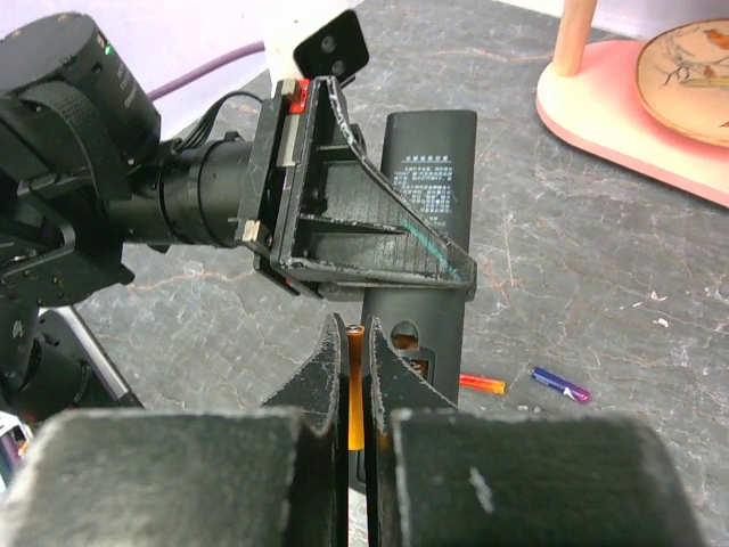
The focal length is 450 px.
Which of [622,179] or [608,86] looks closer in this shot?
[622,179]

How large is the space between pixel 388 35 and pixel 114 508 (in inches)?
28.61

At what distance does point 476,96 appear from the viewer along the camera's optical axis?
55.0cm

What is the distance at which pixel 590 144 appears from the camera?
44.9cm

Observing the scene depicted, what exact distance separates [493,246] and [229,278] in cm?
26.9

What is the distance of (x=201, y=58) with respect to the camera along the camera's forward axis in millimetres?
639

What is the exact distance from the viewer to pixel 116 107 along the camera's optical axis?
0.653ft

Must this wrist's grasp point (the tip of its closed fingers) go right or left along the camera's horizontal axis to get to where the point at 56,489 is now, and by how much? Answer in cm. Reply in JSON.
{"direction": "left", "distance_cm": 1.9}

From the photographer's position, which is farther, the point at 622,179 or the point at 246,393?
the point at 622,179

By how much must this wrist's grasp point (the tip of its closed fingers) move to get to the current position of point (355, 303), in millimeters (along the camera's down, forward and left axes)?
(10, 271, 4)

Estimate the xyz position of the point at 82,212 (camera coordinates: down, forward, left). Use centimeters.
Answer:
(-3.2, 23.2, 14.7)

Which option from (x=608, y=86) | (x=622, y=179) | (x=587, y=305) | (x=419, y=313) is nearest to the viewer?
(x=419, y=313)

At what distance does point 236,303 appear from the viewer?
1.462ft

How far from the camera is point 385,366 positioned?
0.101 meters

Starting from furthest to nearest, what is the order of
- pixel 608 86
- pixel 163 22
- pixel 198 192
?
pixel 163 22 > pixel 608 86 > pixel 198 192

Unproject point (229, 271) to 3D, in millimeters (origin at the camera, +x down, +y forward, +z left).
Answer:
(-3, 469, 140)

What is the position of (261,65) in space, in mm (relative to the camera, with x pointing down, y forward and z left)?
(-314, 667, 152)

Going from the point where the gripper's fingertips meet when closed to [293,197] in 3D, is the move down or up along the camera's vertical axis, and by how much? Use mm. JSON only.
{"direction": "up", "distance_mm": 52}

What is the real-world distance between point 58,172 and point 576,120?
46.1 centimetres

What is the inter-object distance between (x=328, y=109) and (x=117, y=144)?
100mm

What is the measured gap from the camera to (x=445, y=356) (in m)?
0.187

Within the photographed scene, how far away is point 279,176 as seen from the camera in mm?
209

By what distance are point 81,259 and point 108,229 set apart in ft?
0.076

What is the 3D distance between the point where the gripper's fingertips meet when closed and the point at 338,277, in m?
0.052

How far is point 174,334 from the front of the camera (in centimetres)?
43.9

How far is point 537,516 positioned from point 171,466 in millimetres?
26
